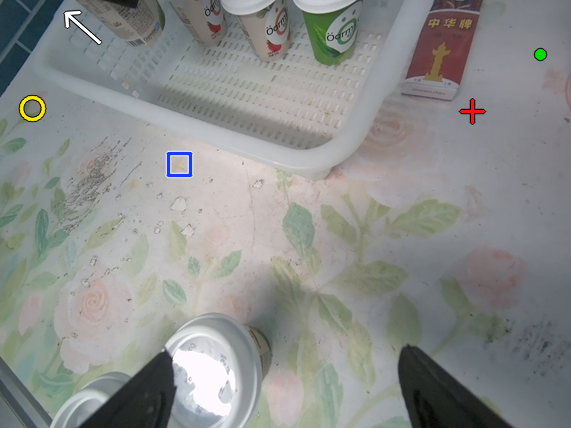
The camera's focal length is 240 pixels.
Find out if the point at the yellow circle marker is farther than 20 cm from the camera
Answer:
yes
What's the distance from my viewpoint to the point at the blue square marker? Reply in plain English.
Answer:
Roughly 29.9 cm.
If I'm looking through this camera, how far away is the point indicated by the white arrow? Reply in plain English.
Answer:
24.7 cm or so.
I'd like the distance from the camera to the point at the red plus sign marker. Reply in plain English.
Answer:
Estimated at 23.4 cm.
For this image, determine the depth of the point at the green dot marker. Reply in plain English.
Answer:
The depth is 23.6 cm.
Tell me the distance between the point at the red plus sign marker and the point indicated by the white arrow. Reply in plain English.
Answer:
About 41.3 cm.
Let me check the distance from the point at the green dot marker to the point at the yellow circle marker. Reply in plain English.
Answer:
Just about 69.9 cm.
